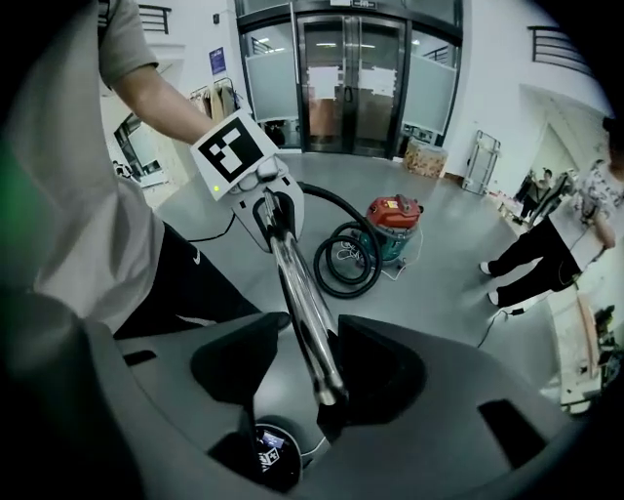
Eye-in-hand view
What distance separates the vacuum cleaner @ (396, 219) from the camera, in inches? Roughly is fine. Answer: 28 in or so.
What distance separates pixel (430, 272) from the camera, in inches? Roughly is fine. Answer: 37 in or so.
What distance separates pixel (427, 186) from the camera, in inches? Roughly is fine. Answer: 72 in or so.
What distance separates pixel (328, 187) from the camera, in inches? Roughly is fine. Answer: 67 in or so.
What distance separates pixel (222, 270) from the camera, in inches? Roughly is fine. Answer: 40 in or so.
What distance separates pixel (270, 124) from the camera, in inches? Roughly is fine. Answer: 93 in or so.
